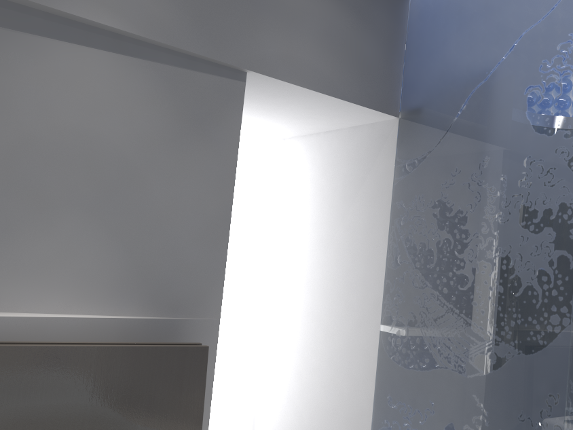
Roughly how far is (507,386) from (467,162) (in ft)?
3.27

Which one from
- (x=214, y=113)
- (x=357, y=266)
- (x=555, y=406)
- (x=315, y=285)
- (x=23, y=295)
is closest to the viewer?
(x=23, y=295)

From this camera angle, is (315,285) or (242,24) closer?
(242,24)

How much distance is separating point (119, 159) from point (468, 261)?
158cm

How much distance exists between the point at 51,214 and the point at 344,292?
1763 millimetres

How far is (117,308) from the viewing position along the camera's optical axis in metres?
2.35

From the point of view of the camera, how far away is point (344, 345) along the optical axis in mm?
3364

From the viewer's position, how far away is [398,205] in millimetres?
3133

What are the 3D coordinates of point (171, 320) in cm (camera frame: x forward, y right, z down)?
(245, -47, 43)

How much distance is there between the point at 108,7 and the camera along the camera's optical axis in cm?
227

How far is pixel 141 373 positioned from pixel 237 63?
1352mm

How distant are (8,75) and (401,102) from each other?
6.35 feet

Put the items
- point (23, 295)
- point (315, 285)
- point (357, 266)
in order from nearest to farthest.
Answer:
point (23, 295) < point (357, 266) < point (315, 285)

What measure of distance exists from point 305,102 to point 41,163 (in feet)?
4.63

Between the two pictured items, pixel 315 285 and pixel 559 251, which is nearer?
pixel 559 251

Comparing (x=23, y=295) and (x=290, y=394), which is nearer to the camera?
(x=23, y=295)

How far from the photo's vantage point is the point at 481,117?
9.11ft

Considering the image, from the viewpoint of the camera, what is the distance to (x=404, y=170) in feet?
10.2

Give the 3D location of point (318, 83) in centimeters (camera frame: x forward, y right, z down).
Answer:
(290, 15, -63)

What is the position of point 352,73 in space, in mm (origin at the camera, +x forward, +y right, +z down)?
(3032, 328, -709)

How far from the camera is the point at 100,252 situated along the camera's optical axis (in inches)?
90.9

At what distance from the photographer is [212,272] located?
8.49 feet

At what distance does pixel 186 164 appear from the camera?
2517 mm
